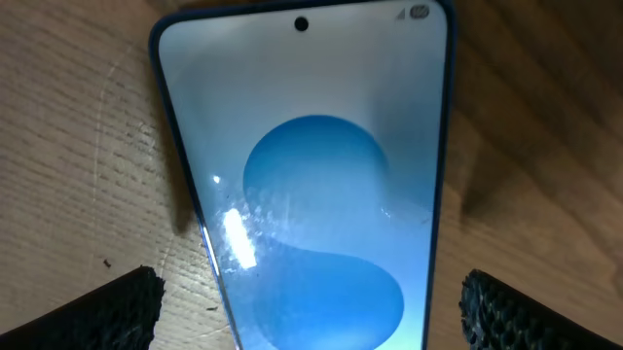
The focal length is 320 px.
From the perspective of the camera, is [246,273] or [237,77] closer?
[237,77]

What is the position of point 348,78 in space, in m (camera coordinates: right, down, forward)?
(0.009, -0.026, 0.083)

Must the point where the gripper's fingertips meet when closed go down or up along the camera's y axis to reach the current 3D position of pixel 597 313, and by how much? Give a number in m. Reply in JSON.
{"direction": "down", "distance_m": 0.029}

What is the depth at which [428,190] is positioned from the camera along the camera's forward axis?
9.9cm

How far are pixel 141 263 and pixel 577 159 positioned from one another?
0.516 ft

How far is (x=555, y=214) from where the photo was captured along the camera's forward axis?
0.118m

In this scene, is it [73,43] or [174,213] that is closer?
[73,43]

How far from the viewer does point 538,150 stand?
4.17 inches

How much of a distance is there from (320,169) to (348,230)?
0.079ft

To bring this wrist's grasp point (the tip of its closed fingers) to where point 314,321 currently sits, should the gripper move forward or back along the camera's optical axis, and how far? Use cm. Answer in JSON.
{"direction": "forward", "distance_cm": 2.4}

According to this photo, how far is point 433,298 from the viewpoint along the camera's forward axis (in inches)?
5.17

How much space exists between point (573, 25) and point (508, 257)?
0.083m

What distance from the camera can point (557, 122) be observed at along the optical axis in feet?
0.335

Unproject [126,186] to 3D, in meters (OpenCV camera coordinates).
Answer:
(-0.059, 0.003, 0.099)

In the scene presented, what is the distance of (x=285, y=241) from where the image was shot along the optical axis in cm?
10.3

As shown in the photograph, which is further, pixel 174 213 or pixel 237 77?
pixel 174 213

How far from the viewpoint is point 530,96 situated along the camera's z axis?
9.8 cm

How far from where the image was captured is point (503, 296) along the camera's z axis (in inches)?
3.00

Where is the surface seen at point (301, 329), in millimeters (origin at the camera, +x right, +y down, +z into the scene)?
(-5, 59, 122)

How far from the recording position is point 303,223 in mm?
100

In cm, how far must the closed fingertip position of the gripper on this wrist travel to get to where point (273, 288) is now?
2.1

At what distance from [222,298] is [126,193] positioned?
48 millimetres

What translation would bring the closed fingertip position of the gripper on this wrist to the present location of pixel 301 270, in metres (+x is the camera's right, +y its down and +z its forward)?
(-0.003, -0.001, 0.013)

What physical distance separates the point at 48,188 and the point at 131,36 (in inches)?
2.18
